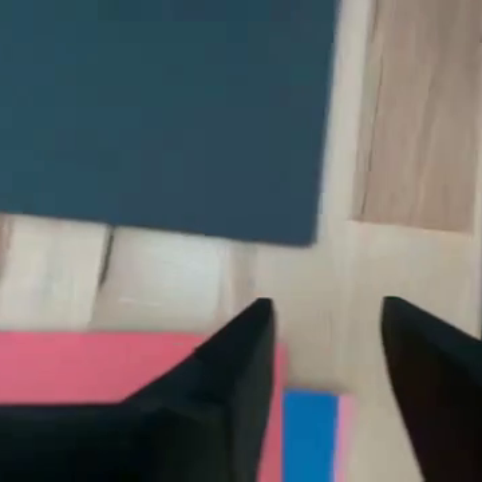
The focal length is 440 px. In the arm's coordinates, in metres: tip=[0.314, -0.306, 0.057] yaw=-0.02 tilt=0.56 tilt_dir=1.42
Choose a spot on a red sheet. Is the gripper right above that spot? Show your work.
Red sheet: pixel (38, 383)
Going straight down, the gripper lands at: (310, 325)
Offset right in the picture: about -0.095 m
Offset up in the picture: about -0.020 m
Picture right, in the arm's axes = (cos(yaw), sin(yaw)) = (cos(-0.02), sin(-0.02)) = (1.000, -0.020)
Picture up, in the arm's axes = (-sin(yaw), cos(yaw)) = (0.020, 1.000)
Move = offset right * picture right + offset up * picture up = -0.095 * (1.000, -0.020) + (-0.020) * (0.020, 1.000) = (-0.095, -0.018) m
Target = tip + move = (0.314, -0.306) + (-0.095, -0.018) = (0.219, -0.324) m
Length of the move = sqrt((-0.095)^2 + (-0.018)^2) = 0.097 m
Lined up (within 0.02 m)? 0.097 >= 0.02, so no
